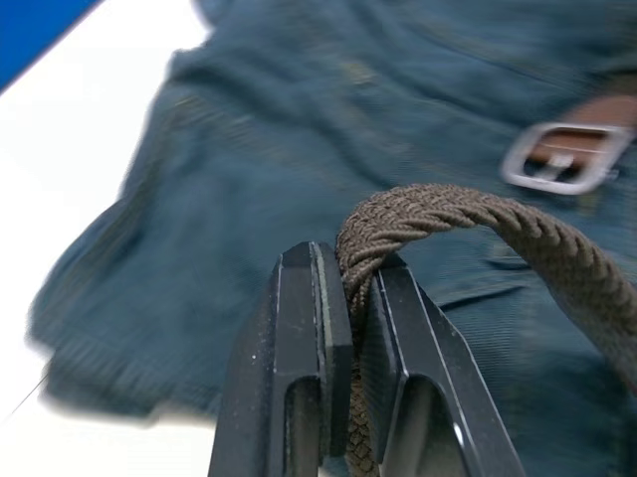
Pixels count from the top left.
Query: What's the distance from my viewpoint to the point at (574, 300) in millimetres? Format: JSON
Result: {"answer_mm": 93}
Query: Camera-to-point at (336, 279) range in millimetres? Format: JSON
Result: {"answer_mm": 71}
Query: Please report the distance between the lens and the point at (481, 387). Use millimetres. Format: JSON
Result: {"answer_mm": 58}
